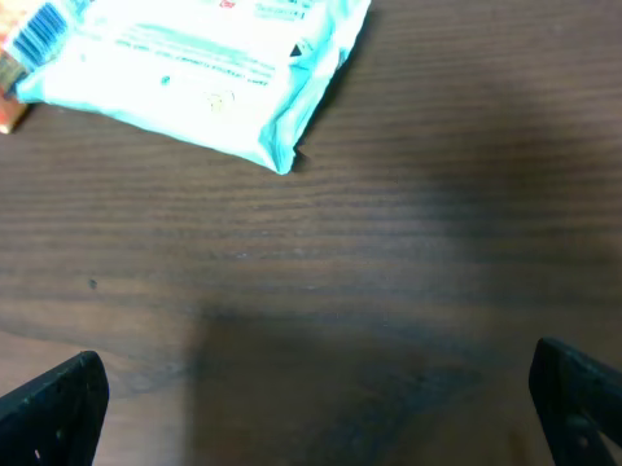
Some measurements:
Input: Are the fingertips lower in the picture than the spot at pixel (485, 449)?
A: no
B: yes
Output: A
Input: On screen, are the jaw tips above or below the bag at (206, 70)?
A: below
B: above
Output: A
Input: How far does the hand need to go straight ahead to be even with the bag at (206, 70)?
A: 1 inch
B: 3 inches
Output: B
